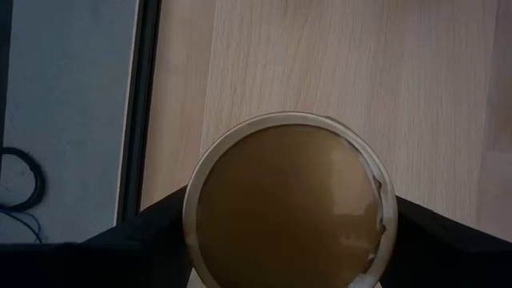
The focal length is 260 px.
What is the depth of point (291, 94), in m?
0.176
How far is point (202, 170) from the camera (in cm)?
7.4
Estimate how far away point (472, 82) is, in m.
0.175
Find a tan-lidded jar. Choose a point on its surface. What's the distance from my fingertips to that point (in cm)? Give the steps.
Where the fingertips would meet: pixel (281, 191), depth ≈ 11.0 cm
Tan-lidded jar: pixel (290, 201), depth ≈ 7.2 cm
Ahead = object depth − fingertip depth = 7.2 − 11.0 = -3.8 cm
Right of the fingertips ≈ -0.1 cm
Down from the fingertips ≈ -0.4 cm
Straight-line distance = √(ahead² + right² + down²) = √((-3.8)² + (-0.1)² + (-0.4)²) = 3.8 cm
